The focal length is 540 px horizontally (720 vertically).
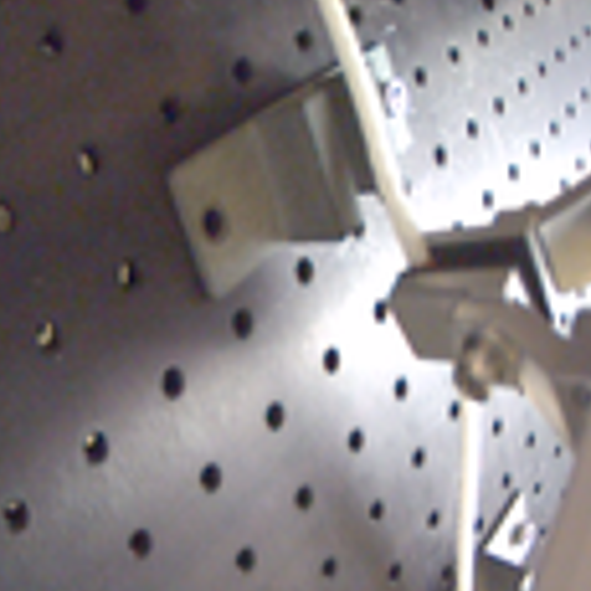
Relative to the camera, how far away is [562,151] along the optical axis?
26.8cm

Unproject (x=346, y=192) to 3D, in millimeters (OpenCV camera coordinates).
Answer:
(13, -20, 138)

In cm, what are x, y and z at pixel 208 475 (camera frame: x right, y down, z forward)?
(-2.6, 4.1, 15.9)

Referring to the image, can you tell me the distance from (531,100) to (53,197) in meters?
0.224

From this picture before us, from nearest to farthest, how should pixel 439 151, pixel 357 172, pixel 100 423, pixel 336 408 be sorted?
pixel 100 423 < pixel 357 172 < pixel 336 408 < pixel 439 151

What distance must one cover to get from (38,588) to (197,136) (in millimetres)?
101

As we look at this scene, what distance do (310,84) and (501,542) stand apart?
7.30 inches

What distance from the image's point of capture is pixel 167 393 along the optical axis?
148mm

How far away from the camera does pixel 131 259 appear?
0.137 metres

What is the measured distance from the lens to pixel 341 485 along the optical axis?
0.181m

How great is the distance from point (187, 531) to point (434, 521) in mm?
115

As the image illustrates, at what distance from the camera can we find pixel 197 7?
143 mm

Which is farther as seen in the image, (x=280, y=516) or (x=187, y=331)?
(x=280, y=516)

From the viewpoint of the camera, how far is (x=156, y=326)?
0.140 metres

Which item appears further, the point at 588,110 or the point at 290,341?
the point at 588,110

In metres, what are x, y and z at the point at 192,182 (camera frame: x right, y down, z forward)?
(-0.027, -0.023, 0.141)

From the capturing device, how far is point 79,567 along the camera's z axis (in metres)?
0.129

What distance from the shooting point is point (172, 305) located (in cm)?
14.3

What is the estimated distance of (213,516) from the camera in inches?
5.98

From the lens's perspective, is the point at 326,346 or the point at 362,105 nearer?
the point at 362,105

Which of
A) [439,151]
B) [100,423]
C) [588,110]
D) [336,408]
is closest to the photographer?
[100,423]

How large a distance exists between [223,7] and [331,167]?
1.97 inches

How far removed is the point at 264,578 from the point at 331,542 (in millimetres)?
27
